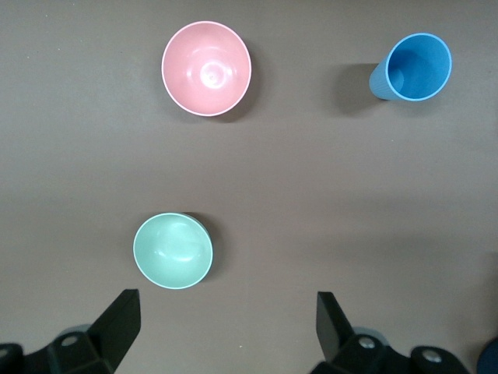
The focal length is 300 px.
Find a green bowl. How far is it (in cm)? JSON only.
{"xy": [172, 243], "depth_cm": 55.8}
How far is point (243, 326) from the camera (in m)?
0.58
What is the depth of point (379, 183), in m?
0.52
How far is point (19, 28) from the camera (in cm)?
50.6
